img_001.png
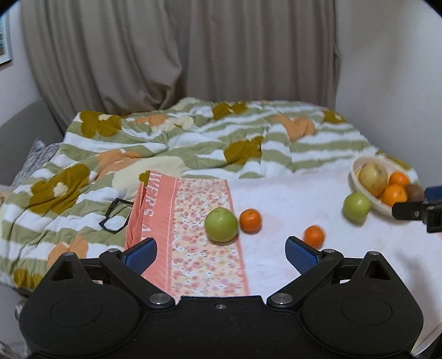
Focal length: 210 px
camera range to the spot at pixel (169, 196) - 0.411 m.
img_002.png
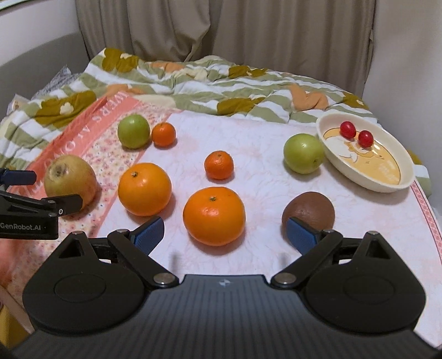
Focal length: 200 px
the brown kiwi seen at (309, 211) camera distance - 0.178 m.
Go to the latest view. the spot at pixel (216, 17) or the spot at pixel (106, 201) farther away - The spot at pixel (216, 17).
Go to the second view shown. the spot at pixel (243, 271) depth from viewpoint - 0.172 m.
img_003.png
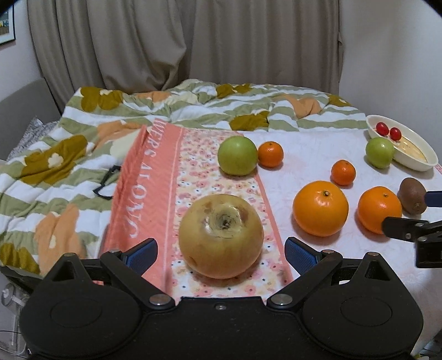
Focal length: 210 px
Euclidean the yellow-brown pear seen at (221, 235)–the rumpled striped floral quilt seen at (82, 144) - 0.824 m.
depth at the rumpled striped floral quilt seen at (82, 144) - 0.693 m.
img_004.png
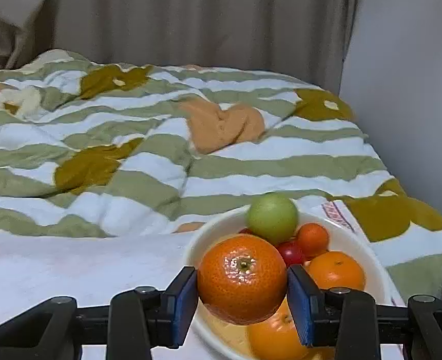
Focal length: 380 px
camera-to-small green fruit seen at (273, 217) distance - 0.369 m.
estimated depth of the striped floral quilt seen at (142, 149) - 0.793 m.
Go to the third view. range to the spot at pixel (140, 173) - 0.278 m.
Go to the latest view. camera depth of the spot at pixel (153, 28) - 1.335 m.
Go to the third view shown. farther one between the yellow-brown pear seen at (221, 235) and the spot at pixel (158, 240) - The spot at pixel (158, 240).
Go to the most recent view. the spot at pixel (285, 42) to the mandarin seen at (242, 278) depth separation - 1.318 m.
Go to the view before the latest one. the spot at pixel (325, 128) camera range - 0.768 m.
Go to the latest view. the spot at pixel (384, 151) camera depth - 1.146 m.
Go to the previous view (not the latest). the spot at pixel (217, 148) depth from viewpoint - 0.322 m.
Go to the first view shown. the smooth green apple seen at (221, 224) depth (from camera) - 0.303 m.
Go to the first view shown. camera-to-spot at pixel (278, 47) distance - 1.101 m.
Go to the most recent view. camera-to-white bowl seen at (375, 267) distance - 0.357 m.
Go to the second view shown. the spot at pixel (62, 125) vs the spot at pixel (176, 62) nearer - The spot at pixel (62, 125).
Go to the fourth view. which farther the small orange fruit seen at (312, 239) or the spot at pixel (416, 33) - The spot at pixel (416, 33).
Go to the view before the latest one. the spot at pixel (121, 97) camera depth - 0.833 m.
